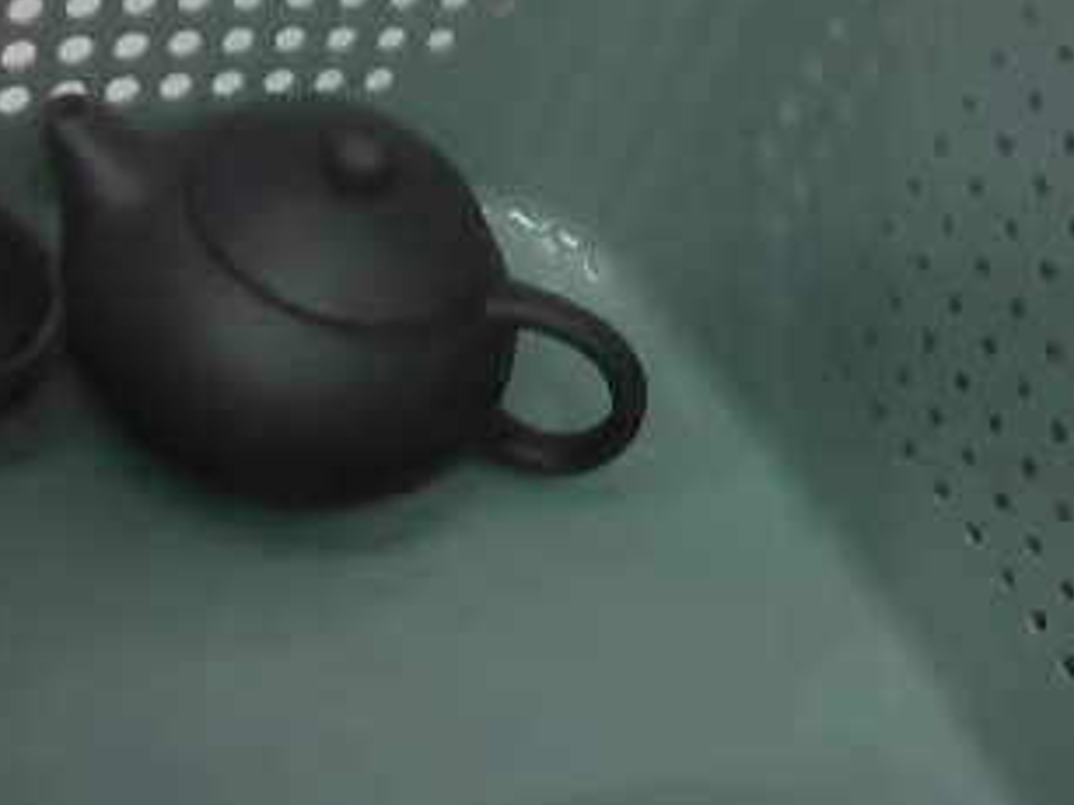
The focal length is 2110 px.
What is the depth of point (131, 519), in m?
0.392
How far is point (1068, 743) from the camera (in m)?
0.404
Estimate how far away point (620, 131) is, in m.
0.450
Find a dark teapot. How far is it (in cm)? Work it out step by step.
Location: (299, 316)
Opposite edges: (69, 297), (576, 304)
Span in the image = sqrt((576 - 69)**2 + (304 - 297)**2) = 507 px
Actual span ~ 9.3 cm
Distance = focal length * actual span / span in the image = 2110 * 9.3 / 507 = 38.7 cm
